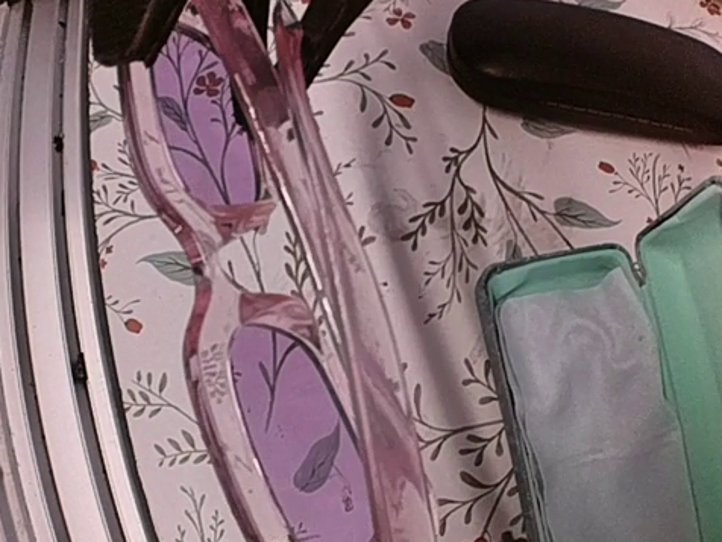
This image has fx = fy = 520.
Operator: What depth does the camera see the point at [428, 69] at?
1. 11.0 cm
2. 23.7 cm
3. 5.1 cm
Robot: 2. 23.7 cm
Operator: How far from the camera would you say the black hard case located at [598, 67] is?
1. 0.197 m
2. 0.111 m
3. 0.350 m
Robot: 1. 0.197 m
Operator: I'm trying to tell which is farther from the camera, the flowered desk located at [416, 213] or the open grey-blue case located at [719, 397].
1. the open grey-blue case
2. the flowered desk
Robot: 2. the flowered desk
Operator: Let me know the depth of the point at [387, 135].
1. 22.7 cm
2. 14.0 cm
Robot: 1. 22.7 cm
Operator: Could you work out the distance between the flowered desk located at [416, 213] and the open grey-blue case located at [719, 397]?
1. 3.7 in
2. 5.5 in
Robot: 2. 5.5 in
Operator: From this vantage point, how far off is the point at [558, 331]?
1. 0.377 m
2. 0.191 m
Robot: 2. 0.191 m
